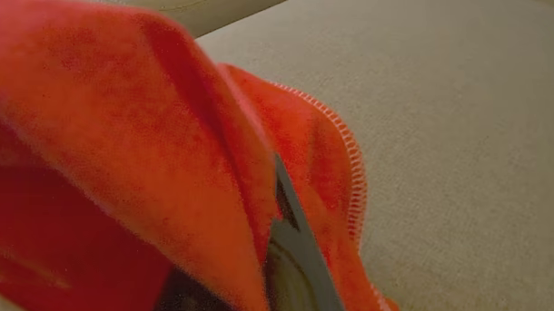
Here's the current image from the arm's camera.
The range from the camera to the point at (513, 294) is 23.5 centimetres.
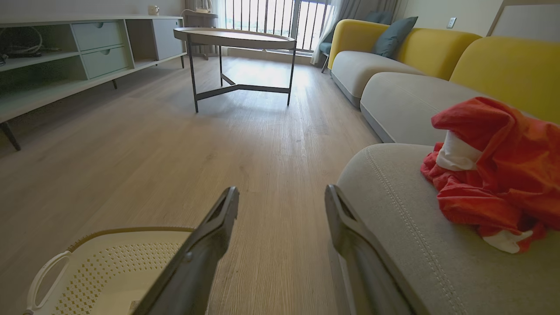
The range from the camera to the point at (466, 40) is 148.0 centimetres.
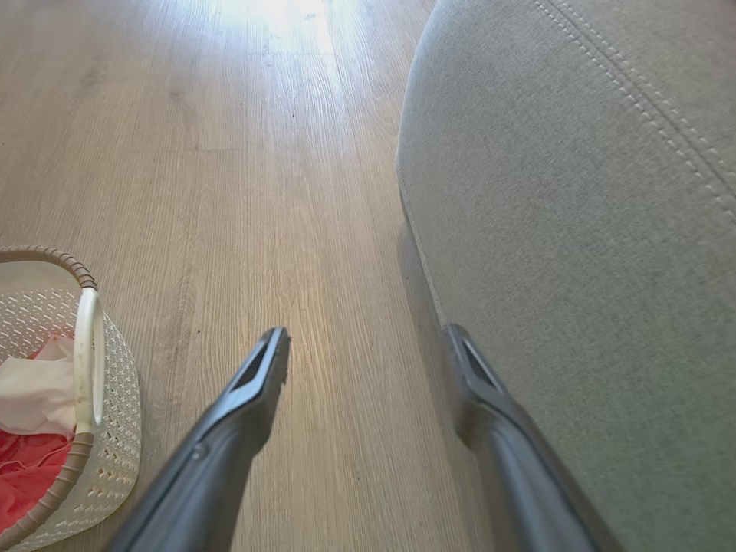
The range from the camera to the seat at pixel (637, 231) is 16.2 centimetres.
